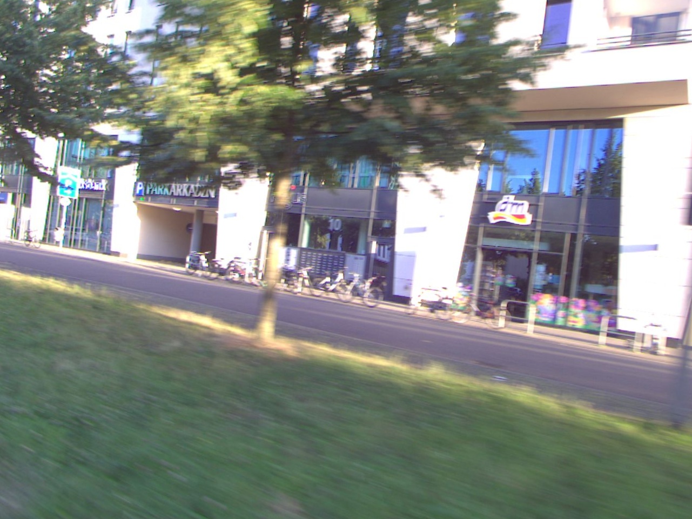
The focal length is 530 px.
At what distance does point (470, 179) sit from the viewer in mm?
19711

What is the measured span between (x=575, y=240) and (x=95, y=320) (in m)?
14.9

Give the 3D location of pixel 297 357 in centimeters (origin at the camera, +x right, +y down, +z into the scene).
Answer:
(-64, 126, 709)

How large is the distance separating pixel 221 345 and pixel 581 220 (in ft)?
46.8

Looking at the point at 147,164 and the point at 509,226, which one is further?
the point at 509,226

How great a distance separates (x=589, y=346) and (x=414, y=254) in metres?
8.46

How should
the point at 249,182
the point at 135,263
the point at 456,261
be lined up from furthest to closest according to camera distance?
1. the point at 135,263
2. the point at 456,261
3. the point at 249,182

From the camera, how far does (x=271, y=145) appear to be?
685cm

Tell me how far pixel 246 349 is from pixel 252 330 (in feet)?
6.73

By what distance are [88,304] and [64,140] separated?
6.53 m

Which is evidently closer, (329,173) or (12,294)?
(329,173)

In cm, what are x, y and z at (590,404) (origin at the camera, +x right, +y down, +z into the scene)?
(323, 184, 678)

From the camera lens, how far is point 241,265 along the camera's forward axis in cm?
2616

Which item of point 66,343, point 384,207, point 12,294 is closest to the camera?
point 66,343

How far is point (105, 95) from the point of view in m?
8.07

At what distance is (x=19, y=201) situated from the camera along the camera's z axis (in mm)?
39014

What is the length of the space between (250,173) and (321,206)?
16.4m

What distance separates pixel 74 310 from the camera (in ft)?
30.1

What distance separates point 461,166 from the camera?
6606 mm

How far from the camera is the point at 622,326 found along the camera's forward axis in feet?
53.8

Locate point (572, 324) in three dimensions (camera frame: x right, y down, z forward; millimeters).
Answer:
(7608, 2119, 17386)

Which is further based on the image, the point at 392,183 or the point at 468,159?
the point at 392,183

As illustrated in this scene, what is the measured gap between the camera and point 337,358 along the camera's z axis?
277 inches
